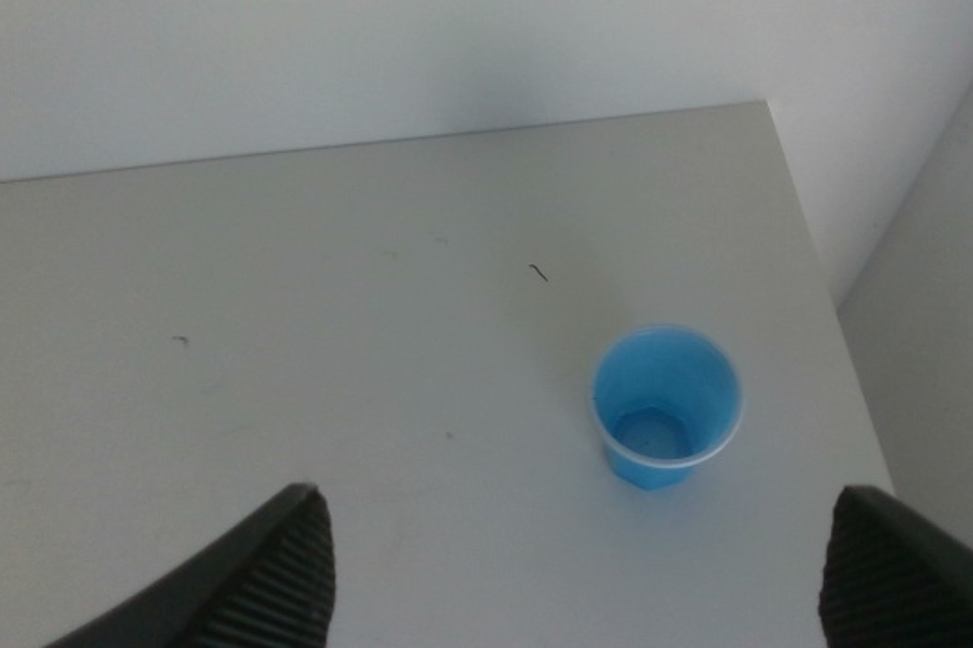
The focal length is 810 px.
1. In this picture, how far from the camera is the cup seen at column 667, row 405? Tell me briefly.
About 44.2 cm.
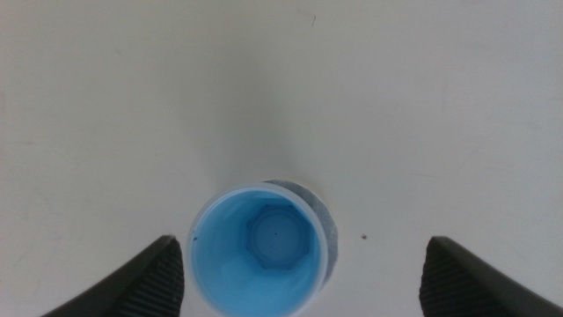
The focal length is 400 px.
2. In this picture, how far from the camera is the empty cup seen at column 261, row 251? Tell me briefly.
About 27.7 cm.
